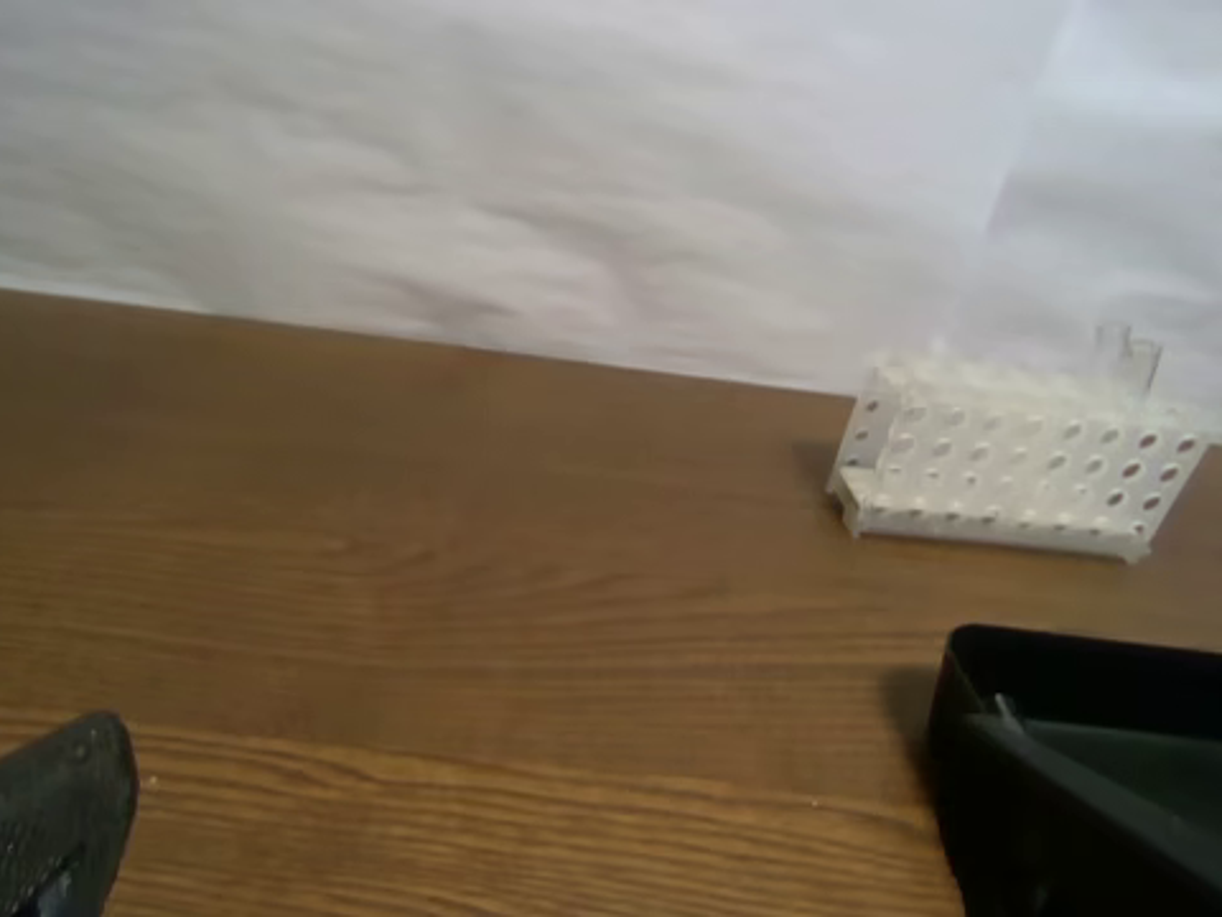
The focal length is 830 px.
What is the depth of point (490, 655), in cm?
35.7
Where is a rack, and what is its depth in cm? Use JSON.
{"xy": [1017, 457], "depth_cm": 45.1}
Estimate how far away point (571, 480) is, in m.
0.49
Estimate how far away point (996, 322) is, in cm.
60.9
